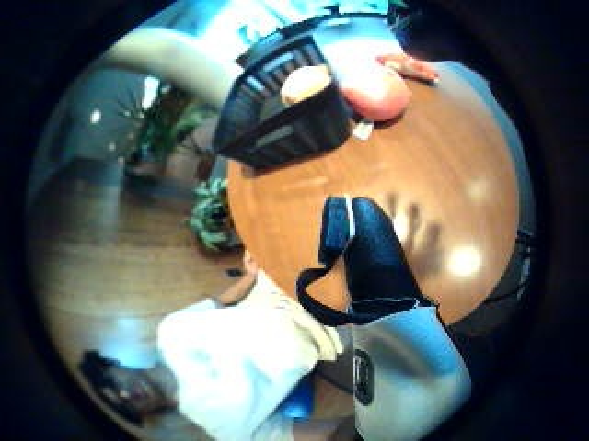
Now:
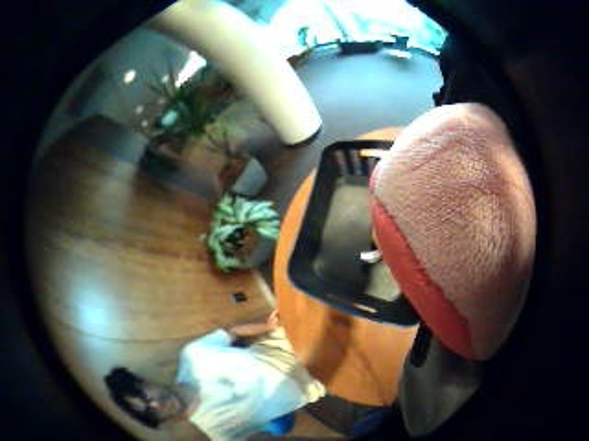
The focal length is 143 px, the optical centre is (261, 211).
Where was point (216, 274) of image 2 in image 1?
[206, 256]
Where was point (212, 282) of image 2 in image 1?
[202, 262]
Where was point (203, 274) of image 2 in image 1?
[192, 257]
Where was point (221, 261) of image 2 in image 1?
[206, 238]
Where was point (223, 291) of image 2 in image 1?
[215, 269]
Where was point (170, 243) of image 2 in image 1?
[158, 237]
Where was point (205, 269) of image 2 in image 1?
[194, 252]
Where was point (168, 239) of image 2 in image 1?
[156, 234]
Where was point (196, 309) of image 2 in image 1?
[187, 287]
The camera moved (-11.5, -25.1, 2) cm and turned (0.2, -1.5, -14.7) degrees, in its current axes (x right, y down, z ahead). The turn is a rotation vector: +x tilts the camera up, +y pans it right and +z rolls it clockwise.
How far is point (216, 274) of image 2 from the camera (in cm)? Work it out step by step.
Same point in image 1: (206, 256)
Lens distortion: too large to triangulate
Depth by eye ≈ 100.3 cm
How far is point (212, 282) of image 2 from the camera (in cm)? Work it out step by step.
Same point in image 1: (202, 262)
Lens distortion: too large to triangulate
Depth by eye ≈ 91.5 cm
